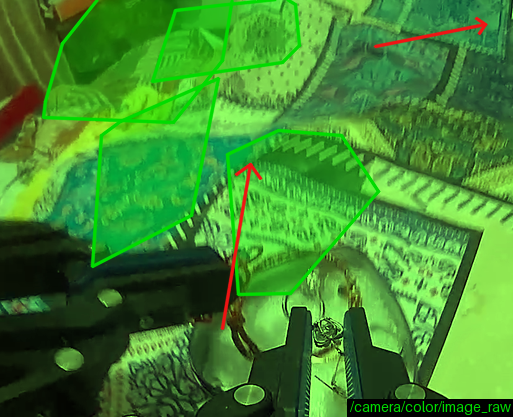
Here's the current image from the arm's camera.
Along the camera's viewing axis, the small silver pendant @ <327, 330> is 17.3 centimeters out.
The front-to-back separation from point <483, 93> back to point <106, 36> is 99.0 centimeters.
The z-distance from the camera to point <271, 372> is 8.9 centimeters.
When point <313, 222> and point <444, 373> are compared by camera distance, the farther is point <313, 222>.
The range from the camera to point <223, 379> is 15.1 centimeters.
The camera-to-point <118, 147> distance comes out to 39.3 centimeters.
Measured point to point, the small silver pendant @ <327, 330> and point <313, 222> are 8.4 centimeters apart.
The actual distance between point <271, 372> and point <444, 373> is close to 11.9 centimeters.
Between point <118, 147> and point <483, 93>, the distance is 47.0 centimeters.
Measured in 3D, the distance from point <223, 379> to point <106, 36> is 164.3 centimeters.
